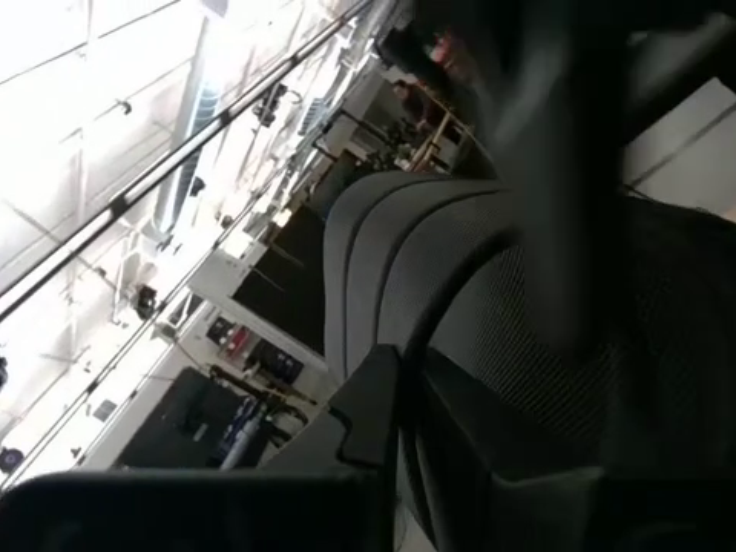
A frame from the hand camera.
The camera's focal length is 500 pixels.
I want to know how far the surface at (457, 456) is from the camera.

In camera coordinates, the surface at (457, 456) has a depth of 69 millimeters.

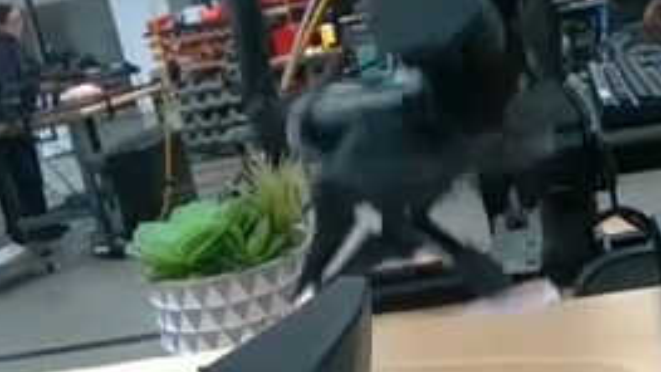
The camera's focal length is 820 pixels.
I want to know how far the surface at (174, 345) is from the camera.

In camera coordinates, the surface at (174, 345) has a depth of 643 millimeters.

